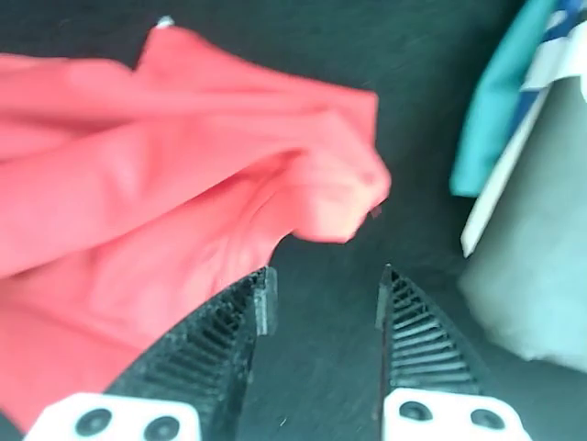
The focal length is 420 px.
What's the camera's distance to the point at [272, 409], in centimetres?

About 26.2 cm.

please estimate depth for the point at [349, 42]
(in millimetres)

About 214 mm.

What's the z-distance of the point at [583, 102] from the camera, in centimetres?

About 16.9 cm.

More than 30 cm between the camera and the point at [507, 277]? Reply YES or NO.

NO.

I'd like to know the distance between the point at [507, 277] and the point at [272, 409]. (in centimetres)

About 16.6 cm.

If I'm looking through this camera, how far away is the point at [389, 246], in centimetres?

About 23.9 cm.

